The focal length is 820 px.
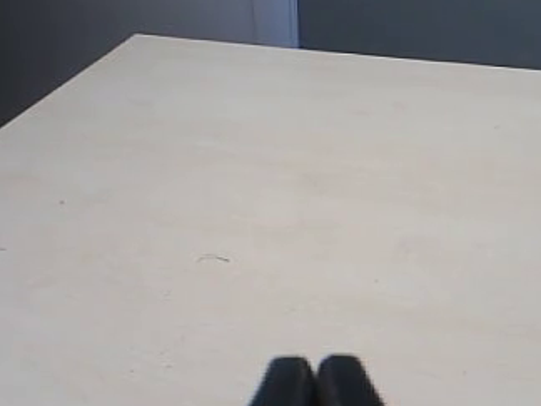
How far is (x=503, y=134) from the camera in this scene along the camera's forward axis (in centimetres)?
58.8

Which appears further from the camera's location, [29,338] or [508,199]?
[508,199]

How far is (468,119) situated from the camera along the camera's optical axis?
0.613 m

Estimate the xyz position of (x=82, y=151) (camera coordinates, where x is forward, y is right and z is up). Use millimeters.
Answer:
(605, -137, 38)

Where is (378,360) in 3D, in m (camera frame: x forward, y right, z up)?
(0.399, 0.053, -0.076)

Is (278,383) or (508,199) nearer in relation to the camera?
(278,383)

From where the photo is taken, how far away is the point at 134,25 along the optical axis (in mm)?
1176

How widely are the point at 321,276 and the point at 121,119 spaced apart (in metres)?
0.262

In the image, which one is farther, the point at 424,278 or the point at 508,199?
the point at 508,199

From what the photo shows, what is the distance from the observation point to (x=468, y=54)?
0.999 m

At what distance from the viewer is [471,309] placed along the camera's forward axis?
42.6 centimetres

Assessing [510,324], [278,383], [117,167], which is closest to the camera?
[278,383]

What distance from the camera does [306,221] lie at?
20.01 inches

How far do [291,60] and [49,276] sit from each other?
342mm

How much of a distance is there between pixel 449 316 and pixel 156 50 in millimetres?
454

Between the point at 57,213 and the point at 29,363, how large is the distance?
0.143 metres

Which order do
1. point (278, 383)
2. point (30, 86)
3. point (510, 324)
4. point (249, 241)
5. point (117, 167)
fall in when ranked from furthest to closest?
point (30, 86) → point (117, 167) → point (249, 241) → point (510, 324) → point (278, 383)

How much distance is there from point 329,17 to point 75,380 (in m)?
0.728

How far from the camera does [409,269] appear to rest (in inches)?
18.08

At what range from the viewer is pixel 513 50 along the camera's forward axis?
3.192 ft

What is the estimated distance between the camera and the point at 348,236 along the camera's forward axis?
0.491 metres

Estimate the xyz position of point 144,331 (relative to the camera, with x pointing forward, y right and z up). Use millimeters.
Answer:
(426, -65, -66)

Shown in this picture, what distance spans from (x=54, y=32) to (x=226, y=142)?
0.753 metres
